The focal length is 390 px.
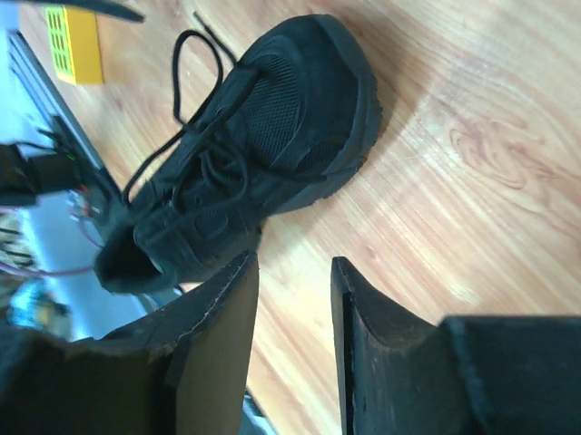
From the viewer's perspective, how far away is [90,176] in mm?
586

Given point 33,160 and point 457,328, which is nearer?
point 457,328

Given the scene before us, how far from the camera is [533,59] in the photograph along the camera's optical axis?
0.559 ft

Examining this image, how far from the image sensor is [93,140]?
567 millimetres

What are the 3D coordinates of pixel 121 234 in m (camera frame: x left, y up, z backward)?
(0.135, -0.013, -0.318)

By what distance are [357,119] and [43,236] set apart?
38.02 inches

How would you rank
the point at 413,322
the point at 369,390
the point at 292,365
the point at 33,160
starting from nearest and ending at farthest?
the point at 369,390 < the point at 413,322 < the point at 292,365 < the point at 33,160

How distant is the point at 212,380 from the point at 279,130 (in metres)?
0.15

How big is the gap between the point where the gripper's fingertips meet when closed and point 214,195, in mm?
100

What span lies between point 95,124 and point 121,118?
0.08 meters

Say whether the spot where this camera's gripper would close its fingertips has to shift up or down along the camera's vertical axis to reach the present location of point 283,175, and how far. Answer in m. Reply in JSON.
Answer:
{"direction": "up", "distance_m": 0.041}

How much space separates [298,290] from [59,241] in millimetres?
714

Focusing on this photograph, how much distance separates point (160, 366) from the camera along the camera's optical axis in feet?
0.19

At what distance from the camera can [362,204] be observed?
0.26 metres

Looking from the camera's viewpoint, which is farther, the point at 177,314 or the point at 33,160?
the point at 33,160

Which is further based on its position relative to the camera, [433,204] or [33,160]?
[33,160]

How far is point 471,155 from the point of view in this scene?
0.20m

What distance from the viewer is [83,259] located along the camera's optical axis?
754mm

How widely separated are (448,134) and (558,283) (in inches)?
3.69

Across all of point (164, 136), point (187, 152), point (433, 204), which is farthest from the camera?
point (164, 136)

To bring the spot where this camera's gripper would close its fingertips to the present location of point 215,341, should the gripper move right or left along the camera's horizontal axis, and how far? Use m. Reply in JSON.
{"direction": "left", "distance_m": 0.018}

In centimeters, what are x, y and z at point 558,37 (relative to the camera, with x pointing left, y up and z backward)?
(-11.7, 7.8, -16.2)

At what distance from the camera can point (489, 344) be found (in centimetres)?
3.2

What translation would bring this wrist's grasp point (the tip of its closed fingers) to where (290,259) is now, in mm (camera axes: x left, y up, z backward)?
(0, -18, -178)

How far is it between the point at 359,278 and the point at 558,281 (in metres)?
0.14

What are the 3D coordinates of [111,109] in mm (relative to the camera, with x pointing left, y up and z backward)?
(225, 136, -497)

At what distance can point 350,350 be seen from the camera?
0.270 ft
